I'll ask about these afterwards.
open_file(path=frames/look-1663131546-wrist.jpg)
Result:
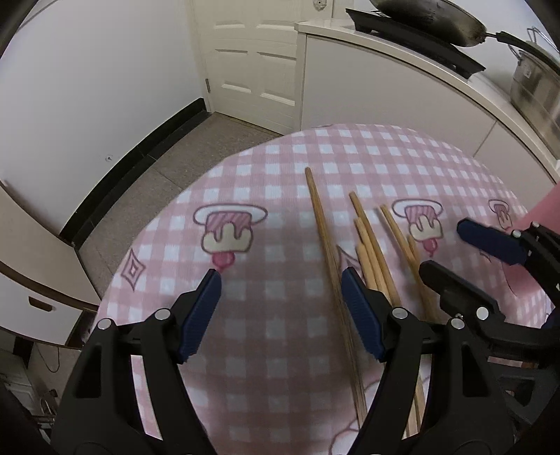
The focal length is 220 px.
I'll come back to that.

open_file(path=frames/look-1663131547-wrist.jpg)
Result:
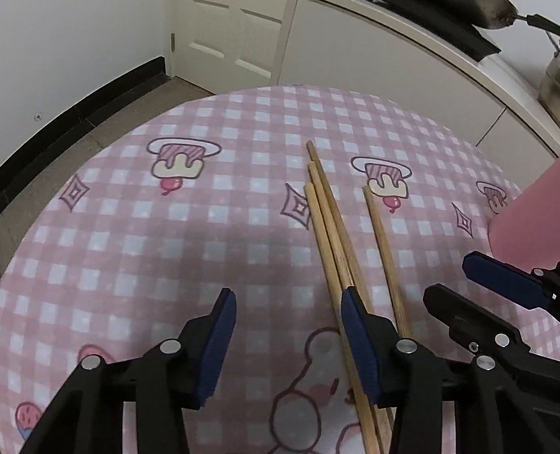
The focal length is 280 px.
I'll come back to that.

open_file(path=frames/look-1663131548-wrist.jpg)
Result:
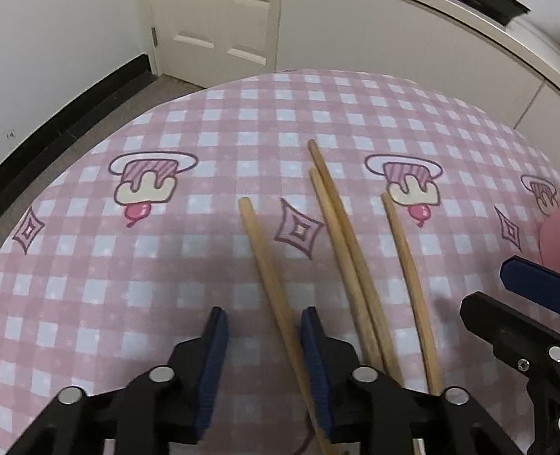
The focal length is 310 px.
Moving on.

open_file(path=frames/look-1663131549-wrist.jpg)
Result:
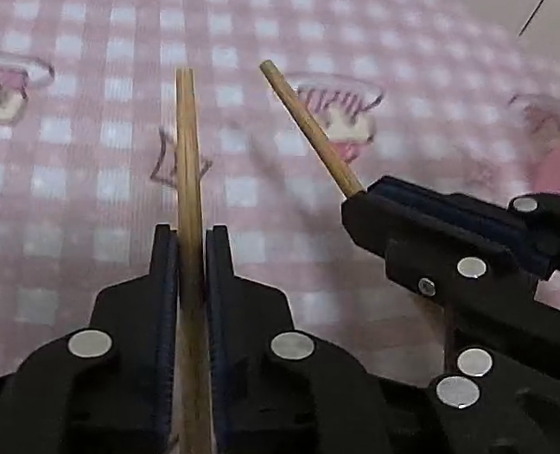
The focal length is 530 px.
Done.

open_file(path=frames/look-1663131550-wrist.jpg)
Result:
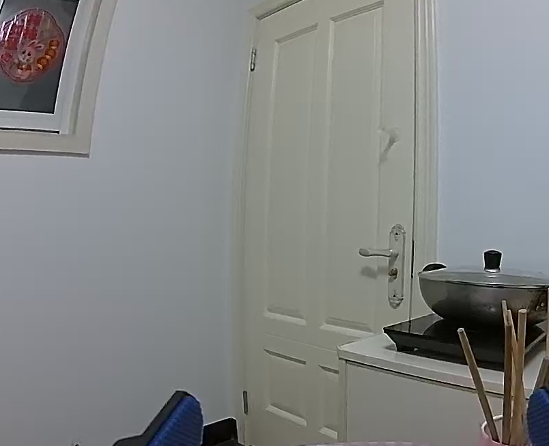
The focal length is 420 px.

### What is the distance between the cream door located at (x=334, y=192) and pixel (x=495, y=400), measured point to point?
about 1011 millimetres

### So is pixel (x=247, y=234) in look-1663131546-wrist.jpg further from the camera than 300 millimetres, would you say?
nope

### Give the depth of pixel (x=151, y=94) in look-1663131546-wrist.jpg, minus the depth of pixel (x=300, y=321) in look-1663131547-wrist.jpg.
850 millimetres

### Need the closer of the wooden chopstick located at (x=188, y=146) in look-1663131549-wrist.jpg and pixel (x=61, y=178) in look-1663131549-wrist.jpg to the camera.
the wooden chopstick located at (x=188, y=146) in look-1663131549-wrist.jpg

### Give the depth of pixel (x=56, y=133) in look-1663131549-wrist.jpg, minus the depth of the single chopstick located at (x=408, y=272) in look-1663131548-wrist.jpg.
51 millimetres

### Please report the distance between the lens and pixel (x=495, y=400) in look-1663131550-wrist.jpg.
about 547 millimetres

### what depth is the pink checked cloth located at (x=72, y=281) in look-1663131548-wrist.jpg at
about 125 millimetres

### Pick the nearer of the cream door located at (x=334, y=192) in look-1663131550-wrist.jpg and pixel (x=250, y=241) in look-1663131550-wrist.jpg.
the cream door located at (x=334, y=192) in look-1663131550-wrist.jpg

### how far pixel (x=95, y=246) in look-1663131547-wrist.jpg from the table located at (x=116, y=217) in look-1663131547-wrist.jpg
about 23 millimetres

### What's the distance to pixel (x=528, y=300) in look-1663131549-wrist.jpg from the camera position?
about 108 millimetres

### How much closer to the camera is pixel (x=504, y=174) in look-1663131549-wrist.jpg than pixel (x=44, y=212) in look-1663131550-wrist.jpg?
1138 millimetres

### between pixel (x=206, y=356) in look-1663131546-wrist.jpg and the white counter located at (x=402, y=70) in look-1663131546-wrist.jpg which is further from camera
the white counter located at (x=402, y=70) in look-1663131546-wrist.jpg

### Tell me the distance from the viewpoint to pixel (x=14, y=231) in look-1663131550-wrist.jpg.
about 1316 millimetres

